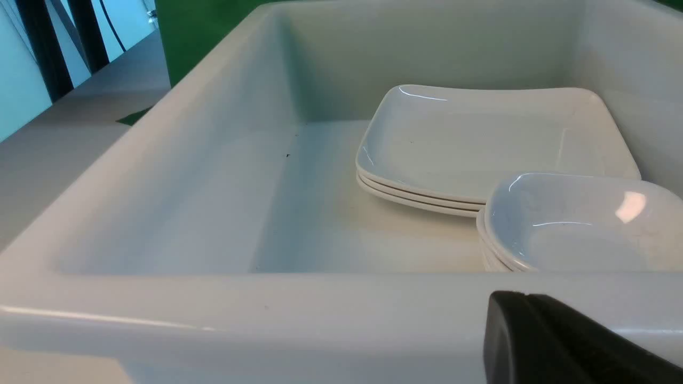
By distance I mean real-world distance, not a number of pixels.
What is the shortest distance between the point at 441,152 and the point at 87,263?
1.128ft

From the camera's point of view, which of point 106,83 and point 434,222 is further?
point 106,83

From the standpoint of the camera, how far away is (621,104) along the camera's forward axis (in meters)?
0.469

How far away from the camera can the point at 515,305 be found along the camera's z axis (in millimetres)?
106

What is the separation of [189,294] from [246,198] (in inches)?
9.09

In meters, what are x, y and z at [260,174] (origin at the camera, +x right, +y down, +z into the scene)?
(-0.074, -0.021, 0.431)

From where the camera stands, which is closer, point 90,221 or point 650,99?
point 90,221

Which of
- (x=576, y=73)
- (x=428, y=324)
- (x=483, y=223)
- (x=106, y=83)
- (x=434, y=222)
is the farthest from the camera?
(x=106, y=83)

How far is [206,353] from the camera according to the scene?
149mm

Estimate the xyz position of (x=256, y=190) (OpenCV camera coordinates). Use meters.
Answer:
(-0.075, -0.007, 0.416)

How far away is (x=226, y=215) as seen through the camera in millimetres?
339

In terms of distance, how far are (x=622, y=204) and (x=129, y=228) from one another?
0.299 meters

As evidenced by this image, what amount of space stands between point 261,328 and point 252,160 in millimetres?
280

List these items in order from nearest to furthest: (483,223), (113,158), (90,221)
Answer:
(90,221) < (113,158) < (483,223)

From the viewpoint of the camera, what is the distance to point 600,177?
0.330 m

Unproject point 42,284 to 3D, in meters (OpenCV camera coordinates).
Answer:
(-0.103, 0.030, 0.166)

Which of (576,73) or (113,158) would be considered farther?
(576,73)

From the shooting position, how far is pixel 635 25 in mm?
449

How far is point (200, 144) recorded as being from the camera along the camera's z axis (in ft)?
1.011

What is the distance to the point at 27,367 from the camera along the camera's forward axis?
0.312 metres

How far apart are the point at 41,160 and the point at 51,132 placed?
0.089 metres

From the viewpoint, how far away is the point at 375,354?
0.138 metres

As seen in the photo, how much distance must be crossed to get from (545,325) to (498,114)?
0.455 meters
